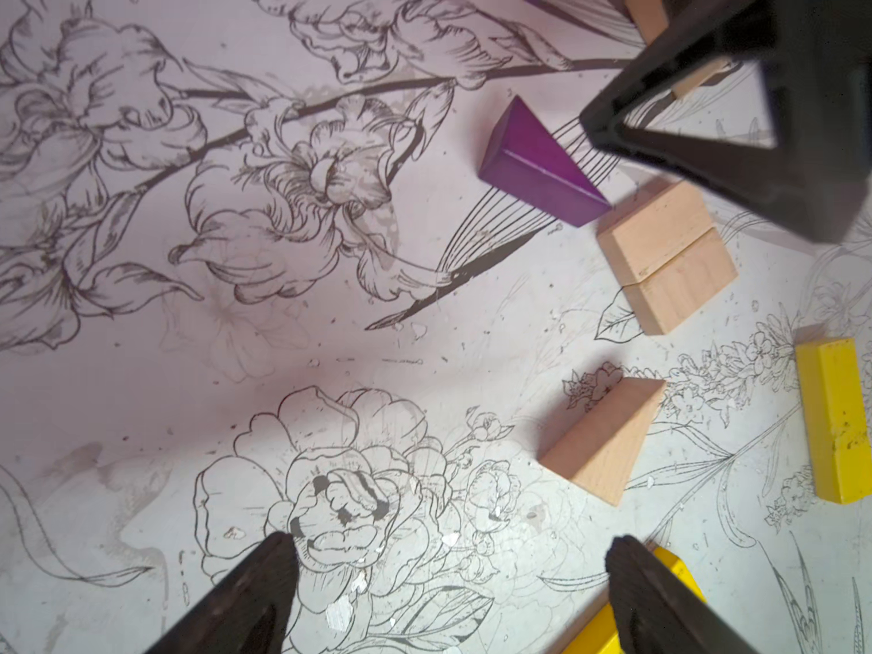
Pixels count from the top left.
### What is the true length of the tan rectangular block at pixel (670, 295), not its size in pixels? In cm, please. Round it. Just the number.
6

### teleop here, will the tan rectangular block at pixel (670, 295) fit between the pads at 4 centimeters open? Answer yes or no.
yes

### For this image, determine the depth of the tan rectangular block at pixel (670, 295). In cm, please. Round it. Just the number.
20

